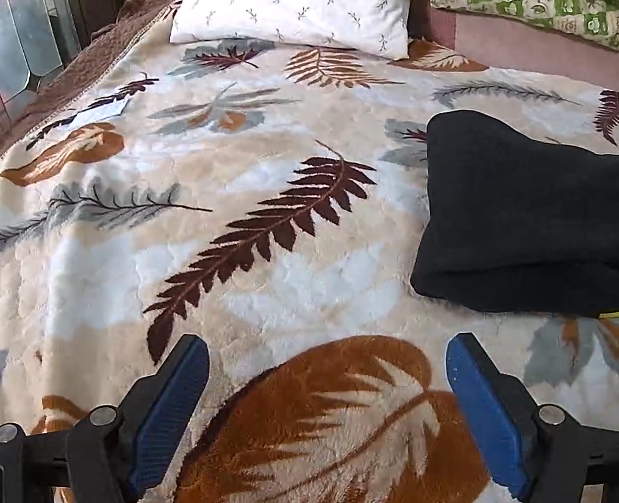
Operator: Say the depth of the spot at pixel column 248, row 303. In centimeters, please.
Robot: 21
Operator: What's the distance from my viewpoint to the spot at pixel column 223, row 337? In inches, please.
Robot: 8
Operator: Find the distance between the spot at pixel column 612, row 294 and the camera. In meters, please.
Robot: 0.17
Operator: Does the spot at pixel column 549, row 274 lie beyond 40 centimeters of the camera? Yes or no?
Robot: no
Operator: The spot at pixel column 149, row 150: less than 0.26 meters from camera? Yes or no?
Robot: no
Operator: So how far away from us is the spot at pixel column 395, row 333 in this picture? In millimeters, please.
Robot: 201
